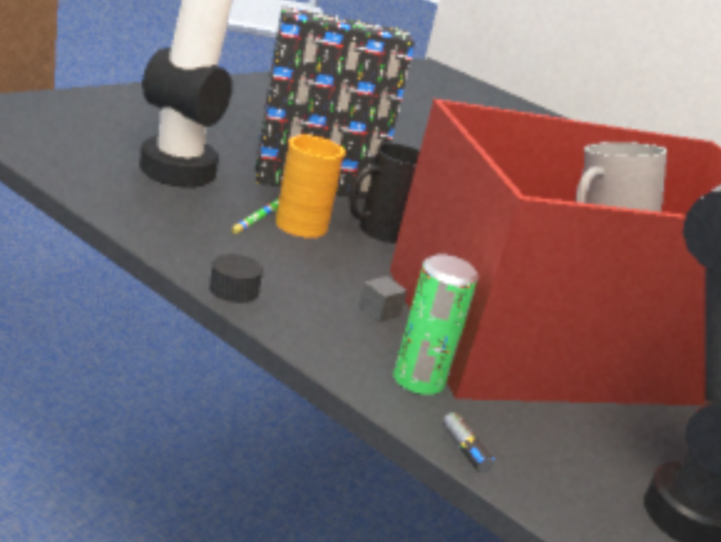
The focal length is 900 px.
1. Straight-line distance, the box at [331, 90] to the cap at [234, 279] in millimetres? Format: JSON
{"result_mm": 367}
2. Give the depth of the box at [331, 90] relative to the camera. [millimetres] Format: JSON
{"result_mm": 1201}
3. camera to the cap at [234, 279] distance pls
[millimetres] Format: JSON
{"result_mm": 947}
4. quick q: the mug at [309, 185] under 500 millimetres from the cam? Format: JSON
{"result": false}
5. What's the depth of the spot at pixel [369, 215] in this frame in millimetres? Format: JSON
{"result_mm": 1168}
